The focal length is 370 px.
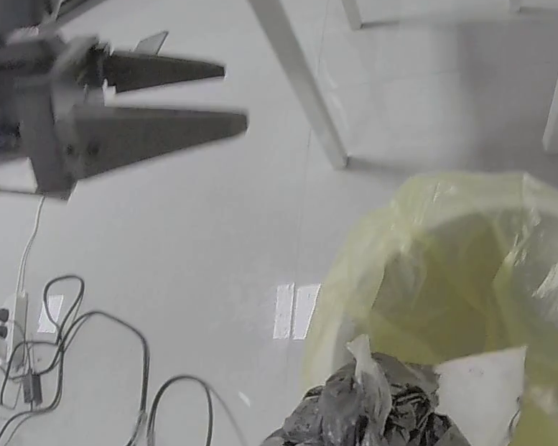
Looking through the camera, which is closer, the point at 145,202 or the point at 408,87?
the point at 408,87

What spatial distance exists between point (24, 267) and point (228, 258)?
2.068 feet

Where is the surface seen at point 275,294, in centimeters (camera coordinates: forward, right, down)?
(53.5, -0.7, 10.1)

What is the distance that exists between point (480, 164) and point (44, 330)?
0.894m

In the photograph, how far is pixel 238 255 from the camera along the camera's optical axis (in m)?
0.596

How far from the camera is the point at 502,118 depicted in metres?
0.506

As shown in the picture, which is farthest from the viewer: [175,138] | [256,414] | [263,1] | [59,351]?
[59,351]

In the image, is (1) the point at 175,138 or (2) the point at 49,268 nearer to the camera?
(1) the point at 175,138

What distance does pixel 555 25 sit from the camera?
54.5 centimetres

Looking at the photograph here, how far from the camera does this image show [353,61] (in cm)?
69.9

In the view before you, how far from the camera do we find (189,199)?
0.703m

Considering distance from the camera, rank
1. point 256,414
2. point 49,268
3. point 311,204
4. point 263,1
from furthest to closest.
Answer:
point 49,268
point 311,204
point 256,414
point 263,1

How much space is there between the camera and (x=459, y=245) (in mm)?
236

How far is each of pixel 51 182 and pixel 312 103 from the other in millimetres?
380

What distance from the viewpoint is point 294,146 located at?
2.137 ft

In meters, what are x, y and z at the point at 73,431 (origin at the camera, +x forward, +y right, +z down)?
(0.591, -0.389, 0.361)

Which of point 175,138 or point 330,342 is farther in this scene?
point 330,342

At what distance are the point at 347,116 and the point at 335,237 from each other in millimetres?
232

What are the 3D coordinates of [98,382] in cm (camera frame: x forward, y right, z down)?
(61.1, -33.1, 27.1)

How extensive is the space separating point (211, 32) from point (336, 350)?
3.287 ft

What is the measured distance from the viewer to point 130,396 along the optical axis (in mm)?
568

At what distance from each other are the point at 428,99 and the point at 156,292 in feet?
1.854

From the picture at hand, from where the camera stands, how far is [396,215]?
0.245 metres
